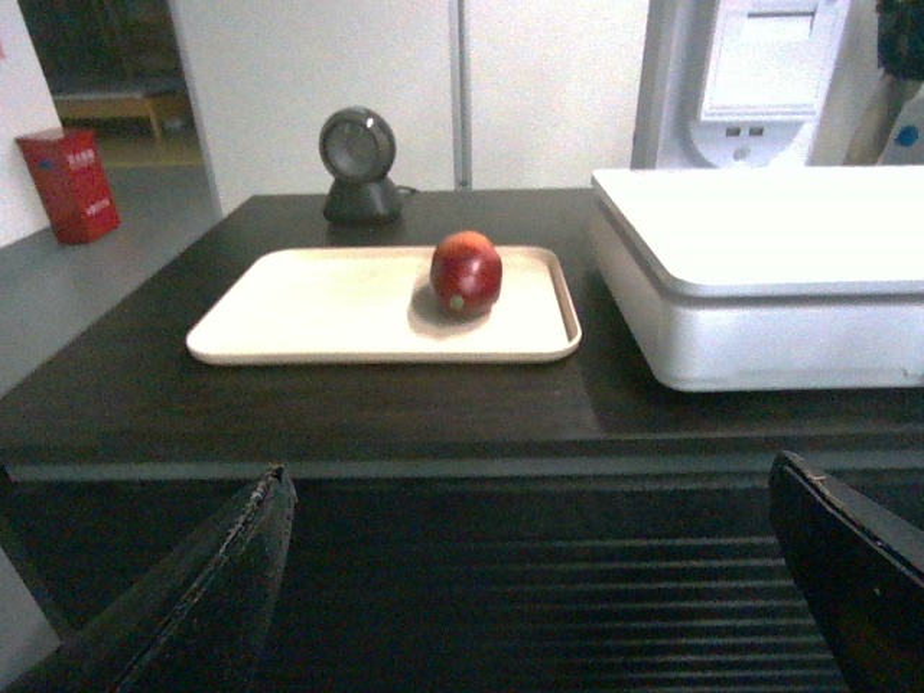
In reality, the mango is six centimetres wide.
The tray lies at a distance from the mango of about thirteen centimetres.
